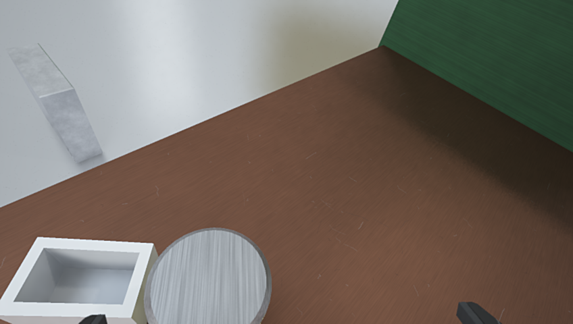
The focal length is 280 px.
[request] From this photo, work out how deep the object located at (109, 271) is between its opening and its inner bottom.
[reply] 4.2 centimeters
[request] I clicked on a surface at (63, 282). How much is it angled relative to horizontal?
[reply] 0 deg
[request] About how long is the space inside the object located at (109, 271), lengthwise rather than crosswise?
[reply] 7.0 centimeters
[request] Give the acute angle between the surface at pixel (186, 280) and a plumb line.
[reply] 90 deg
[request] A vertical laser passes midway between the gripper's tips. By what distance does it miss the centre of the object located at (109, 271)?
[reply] 13.8 centimeters
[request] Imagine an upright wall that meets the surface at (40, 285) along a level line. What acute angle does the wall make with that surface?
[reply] 0 deg
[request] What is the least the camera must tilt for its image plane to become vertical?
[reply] 48 deg
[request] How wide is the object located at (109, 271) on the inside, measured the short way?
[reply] 3.9 centimeters
